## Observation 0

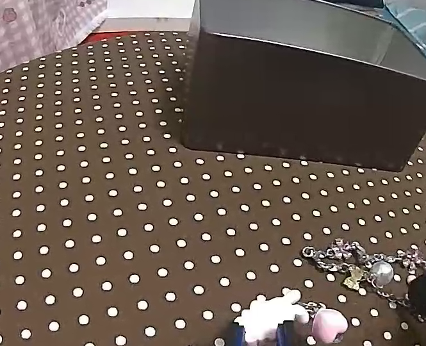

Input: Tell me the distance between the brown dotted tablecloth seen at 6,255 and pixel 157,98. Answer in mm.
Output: In the real scene, the brown dotted tablecloth seen at 6,255 and pixel 157,98 are separated by 135mm, point to point.
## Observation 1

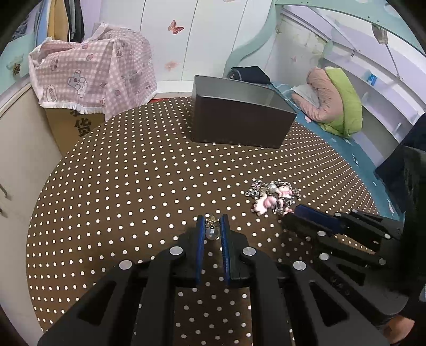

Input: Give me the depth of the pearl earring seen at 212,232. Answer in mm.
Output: Along the camera's viewing axis, the pearl earring seen at 212,232 is 126mm out.
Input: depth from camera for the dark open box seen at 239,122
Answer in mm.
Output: The range from the camera to the dark open box seen at 239,122 is 203mm.
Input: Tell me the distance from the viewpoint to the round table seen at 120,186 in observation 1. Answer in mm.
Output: Measured from the camera, the round table seen at 120,186 in observation 1 is 153mm away.
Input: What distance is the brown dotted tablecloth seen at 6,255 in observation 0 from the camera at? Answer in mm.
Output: Seen from the camera, the brown dotted tablecloth seen at 6,255 in observation 0 lies at a depth of 149mm.
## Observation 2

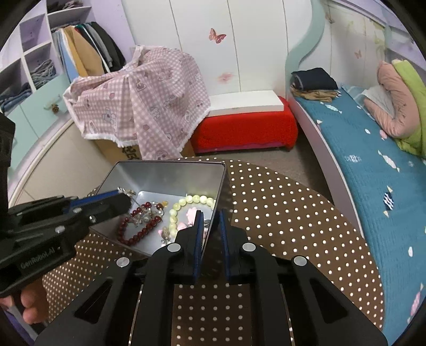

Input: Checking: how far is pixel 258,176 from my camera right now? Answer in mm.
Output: From the lens, pixel 258,176 is about 212mm away.
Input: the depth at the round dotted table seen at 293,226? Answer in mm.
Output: The distance from the camera to the round dotted table seen at 293,226 is 158mm.
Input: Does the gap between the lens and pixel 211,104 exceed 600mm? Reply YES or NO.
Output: YES
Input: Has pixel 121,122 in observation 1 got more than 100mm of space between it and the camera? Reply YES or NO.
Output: YES
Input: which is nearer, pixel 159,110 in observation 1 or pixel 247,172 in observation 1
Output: Of the two, pixel 159,110 in observation 1 and pixel 247,172 in observation 1, the one nearest the camera is pixel 247,172 in observation 1.
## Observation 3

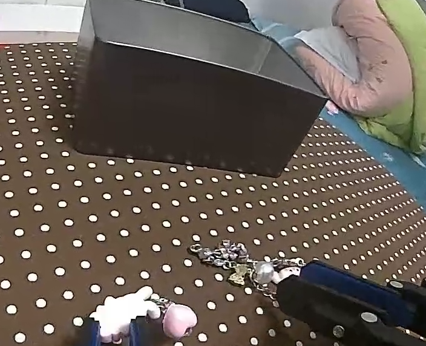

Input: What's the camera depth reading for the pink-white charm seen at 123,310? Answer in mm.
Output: The pink-white charm seen at 123,310 sits 120mm from the camera.
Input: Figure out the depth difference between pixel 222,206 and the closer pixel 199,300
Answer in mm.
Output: Measured from the camera, pixel 222,206 sits behind pixel 199,300 by 54mm.
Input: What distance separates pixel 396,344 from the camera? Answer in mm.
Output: Pixel 396,344 has a depth from the camera of 107mm.
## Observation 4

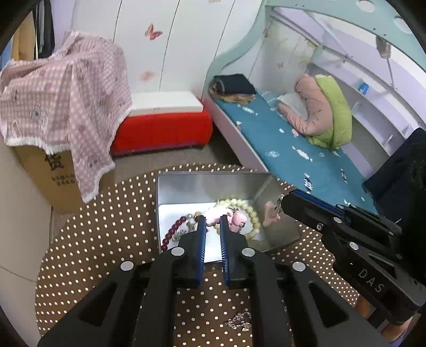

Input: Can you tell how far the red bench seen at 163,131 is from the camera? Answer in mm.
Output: Measured from the camera, the red bench seen at 163,131 is 1071mm away.
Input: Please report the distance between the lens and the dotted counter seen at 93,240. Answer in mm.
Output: The dotted counter seen at 93,240 sits 152mm from the camera.
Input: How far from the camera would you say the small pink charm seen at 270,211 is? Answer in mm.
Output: In camera coordinates, the small pink charm seen at 270,211 has a depth of 205mm.
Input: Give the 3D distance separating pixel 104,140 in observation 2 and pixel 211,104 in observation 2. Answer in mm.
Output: The direct distance between pixel 104,140 in observation 2 and pixel 211,104 in observation 2 works out to 772mm.
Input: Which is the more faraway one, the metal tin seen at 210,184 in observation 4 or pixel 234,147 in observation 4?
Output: Depth comparison of the metal tin seen at 210,184 in observation 4 and pixel 234,147 in observation 4: the farther is pixel 234,147 in observation 4.
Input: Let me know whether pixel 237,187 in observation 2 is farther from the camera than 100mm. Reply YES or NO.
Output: YES
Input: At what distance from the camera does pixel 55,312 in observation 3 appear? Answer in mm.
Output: The distance between the lens and pixel 55,312 in observation 3 is 125mm.
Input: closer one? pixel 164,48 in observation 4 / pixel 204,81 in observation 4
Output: Depth-wise, of pixel 164,48 in observation 4 and pixel 204,81 in observation 4, the nearer is pixel 164,48 in observation 4.
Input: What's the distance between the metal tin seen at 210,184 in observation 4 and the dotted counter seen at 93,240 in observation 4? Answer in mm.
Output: The dotted counter seen at 93,240 in observation 4 lies at a distance from the metal tin seen at 210,184 in observation 4 of about 165mm.
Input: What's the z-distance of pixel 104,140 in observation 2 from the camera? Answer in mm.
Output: Pixel 104,140 in observation 2 lies at roughly 771mm from the camera.
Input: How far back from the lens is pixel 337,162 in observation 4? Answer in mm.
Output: The picture puts pixel 337,162 in observation 4 at a depth of 1093mm.
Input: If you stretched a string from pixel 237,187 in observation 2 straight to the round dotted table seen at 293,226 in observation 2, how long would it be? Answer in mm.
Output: Straight-line distance, pixel 237,187 in observation 2 to the round dotted table seen at 293,226 in observation 2: 86mm.
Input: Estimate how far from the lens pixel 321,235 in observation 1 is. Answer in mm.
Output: The estimated depth of pixel 321,235 in observation 1 from the camera is 107mm.
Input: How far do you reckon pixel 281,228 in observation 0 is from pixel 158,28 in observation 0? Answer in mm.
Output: Measured point to point, pixel 281,228 in observation 0 and pixel 158,28 in observation 0 are 1101mm apart.
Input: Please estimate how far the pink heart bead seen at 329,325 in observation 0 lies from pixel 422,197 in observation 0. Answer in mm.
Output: distance from the pink heart bead seen at 329,325 in observation 0 to pixel 422,197 in observation 0 is roughly 143mm
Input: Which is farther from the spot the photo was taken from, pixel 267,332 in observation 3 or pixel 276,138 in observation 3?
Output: Of pixel 267,332 in observation 3 and pixel 276,138 in observation 3, the one sitting further away is pixel 276,138 in observation 3.
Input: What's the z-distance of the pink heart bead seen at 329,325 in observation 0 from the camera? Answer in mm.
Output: Along the camera's viewing axis, the pink heart bead seen at 329,325 in observation 0 is 118mm out.
